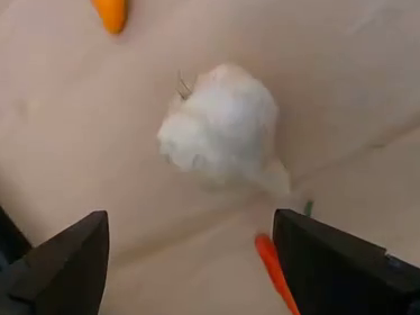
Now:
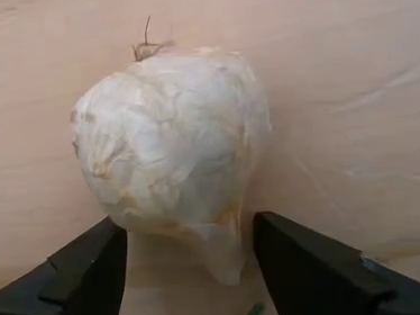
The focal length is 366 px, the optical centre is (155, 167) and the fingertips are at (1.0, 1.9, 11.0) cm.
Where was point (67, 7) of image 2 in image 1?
[115, 63]
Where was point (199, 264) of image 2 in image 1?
[261, 191]
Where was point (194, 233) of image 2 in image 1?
[253, 180]
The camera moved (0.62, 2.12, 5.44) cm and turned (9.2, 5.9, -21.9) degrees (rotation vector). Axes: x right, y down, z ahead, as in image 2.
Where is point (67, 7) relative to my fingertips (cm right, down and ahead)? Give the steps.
Same point in image 1: (115, 63)
Lens distortion: small
Without the rotation = (115, 63) rotated by (-9.2, -5.9, 21.9) degrees = (109, 108)
Disparity in y = 108 - 7 = 101 px
Pixels from centre = 108 - 167 = -59 px
Depth = (focal length * move down - pixels from centre * move ahead) / disparity = (366 * 2.12 - (-59) * 5.44) / 101 = (775.92 - (-320.96)) / 101 = 1096.88 / 101 = 10.9 cm
Right of the camera = (x - centre x) * depth / focal length = (67 - 155) * 10.9 / 366 = -2.6 cm
Down from the camera = (y - centre y) * depth / focal length = (7 - 167) * 10.9 / 366 = -4.8 cm
From the fingertips = (right, down, depth) - fingertips = (-2.6, -4.8, 10.9) - (1.0, 1.9, 11.0) = (-3.6, -6.7, -0.1) cm
Would the fingertips close on that exact spot? no
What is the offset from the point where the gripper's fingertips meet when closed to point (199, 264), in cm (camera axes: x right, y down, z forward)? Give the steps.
Same point in image 1: (261, 191)
Lens distortion: small
Without the rotation = (261, 191) rotated by (-9.2, -5.9, 21.9) degrees = (197, 280)
Disparity in y = 280 - 264 = 16 px
Pixels from centre = 280 - 167 = 113 px
Depth = (focal length * move down - pixels from centre * move ahead) / disparity = (366 * 2.12 - 113 * 5.44) / 16 = (775.92 - 614.72) / 16 = 161.2 / 16 = 10.1 cm
Right of the camera = (x - centre x) * depth / focal length = (199 - 155) * 10.1 / 366 = 1.2 cm
Down from the camera = (y - centre y) * depth / focal length = (264 - 167) * 10.1 / 366 = 2.7 cm
From the fingertips = (right, down, depth) - fingertips = (1.2, 2.7, 10.1) - (1.0, 1.9, 11.0) = (0.2, 0.8, -0.9) cm
Would the fingertips close on that exact spot? yes
